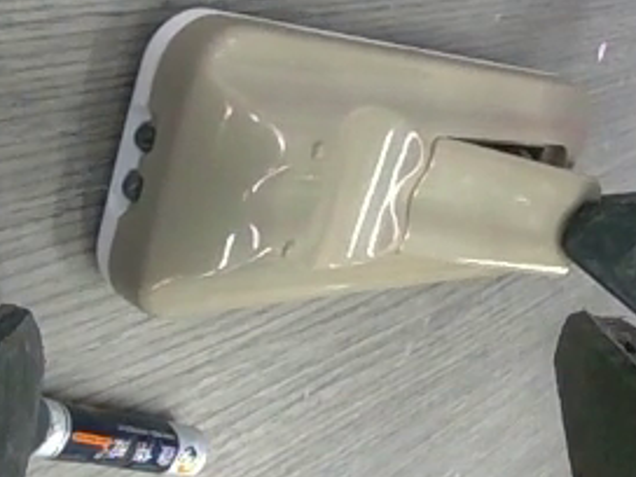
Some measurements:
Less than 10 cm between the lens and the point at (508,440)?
no
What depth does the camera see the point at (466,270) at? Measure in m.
In camera coordinates, the point at (466,270) has a depth of 0.209 m.
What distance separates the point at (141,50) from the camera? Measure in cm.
Along the camera's viewing axis, the point at (141,50) is 15.7 cm out.
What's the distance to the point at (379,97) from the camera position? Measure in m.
The point at (379,97) has a depth from the camera of 0.175 m.
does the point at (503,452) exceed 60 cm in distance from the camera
no
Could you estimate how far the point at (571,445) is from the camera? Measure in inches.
From the lens, the point at (571,445) is about 5.6 in away.
